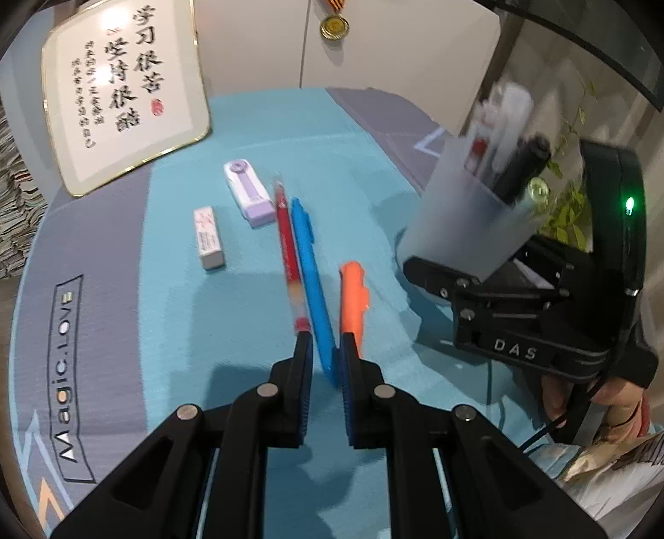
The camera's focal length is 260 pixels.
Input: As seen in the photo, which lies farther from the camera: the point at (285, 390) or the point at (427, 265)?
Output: The point at (427, 265).
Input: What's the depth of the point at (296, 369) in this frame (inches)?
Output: 3.6 in.
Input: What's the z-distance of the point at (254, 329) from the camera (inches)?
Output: 5.8 in.
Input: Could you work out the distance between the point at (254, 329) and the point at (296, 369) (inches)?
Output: 2.6 in.
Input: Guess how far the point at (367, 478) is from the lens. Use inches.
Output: 4.3 in.
